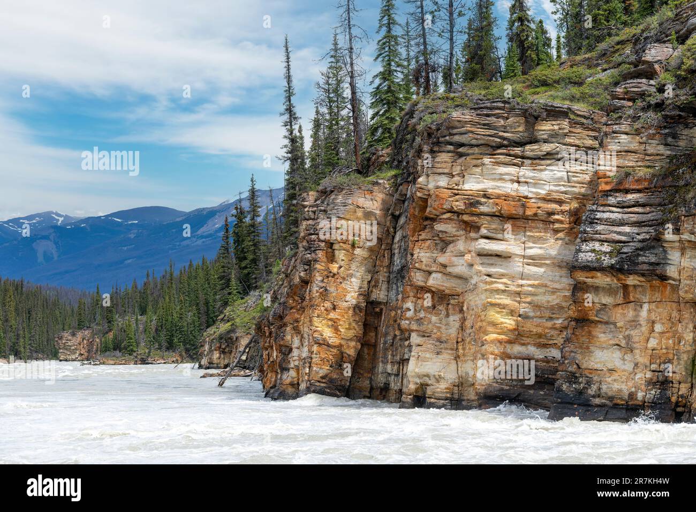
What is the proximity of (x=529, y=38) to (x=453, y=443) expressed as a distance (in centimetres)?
3225

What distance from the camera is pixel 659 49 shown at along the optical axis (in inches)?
953

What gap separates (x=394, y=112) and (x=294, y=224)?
1997 cm

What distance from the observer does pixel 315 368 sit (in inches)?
1196

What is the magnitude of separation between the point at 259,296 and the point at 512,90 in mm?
40610

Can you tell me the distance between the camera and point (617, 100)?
23375 millimetres

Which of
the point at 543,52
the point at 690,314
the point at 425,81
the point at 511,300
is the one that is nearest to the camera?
the point at 690,314

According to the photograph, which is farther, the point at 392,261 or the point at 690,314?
the point at 392,261

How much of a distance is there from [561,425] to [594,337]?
121 inches

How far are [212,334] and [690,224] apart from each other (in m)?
59.1

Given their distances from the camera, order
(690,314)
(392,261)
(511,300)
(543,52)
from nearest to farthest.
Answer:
(690,314), (511,300), (392,261), (543,52)

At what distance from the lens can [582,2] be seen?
5572cm

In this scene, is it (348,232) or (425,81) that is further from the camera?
(425,81)

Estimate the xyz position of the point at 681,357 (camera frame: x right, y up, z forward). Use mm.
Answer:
(9918, -3014, 18938)

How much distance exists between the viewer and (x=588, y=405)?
2000 centimetres

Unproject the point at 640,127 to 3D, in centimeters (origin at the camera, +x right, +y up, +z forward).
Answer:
(1003, 440, 2186)

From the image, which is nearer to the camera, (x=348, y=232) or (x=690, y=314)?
(x=690, y=314)

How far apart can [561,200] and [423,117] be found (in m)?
8.40

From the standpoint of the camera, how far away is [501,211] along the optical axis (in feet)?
80.2

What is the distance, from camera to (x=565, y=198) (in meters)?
24.0

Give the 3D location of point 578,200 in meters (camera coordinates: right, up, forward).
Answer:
(8.67, 2.08, 23.97)

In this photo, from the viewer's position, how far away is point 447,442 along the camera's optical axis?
17969 mm

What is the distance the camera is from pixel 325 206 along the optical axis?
3200 cm
